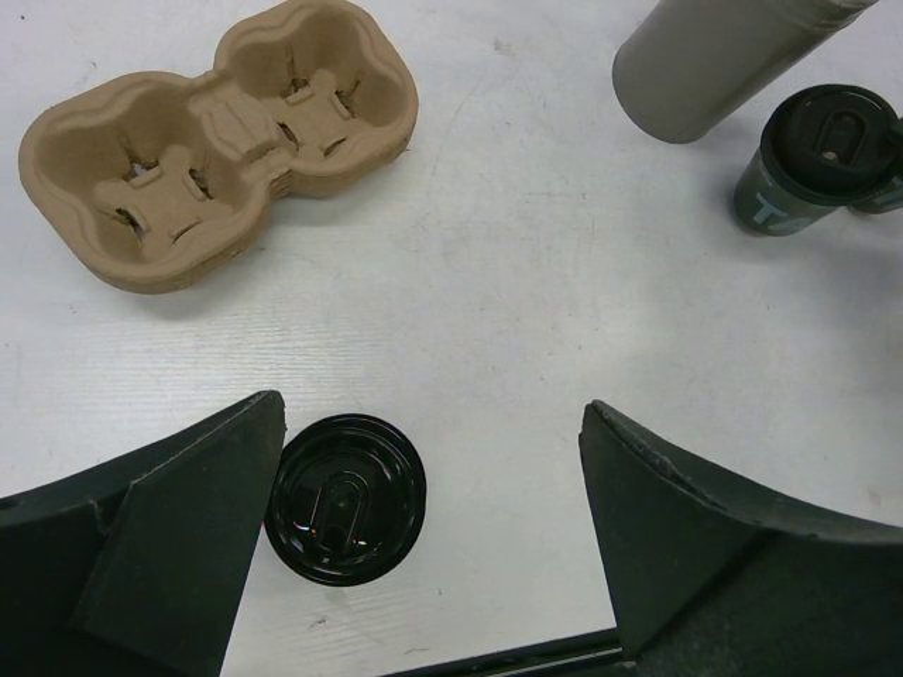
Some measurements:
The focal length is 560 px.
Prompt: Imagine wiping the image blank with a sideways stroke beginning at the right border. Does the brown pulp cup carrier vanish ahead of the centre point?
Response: No.

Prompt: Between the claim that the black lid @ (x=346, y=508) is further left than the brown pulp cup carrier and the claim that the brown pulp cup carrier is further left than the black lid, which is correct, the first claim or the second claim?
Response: The second claim.

